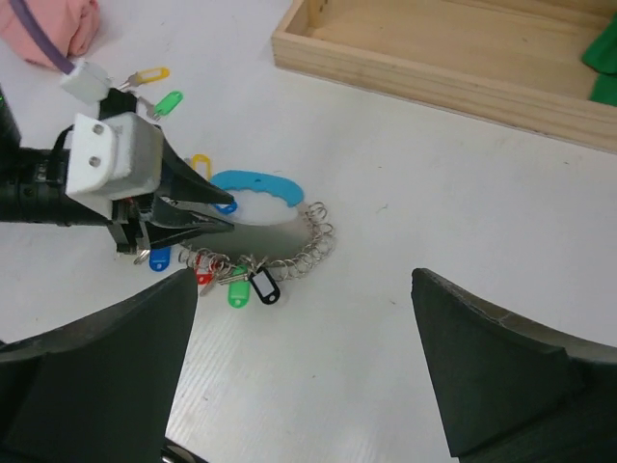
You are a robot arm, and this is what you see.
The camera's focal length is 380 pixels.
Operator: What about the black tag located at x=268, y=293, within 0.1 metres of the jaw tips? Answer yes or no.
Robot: No
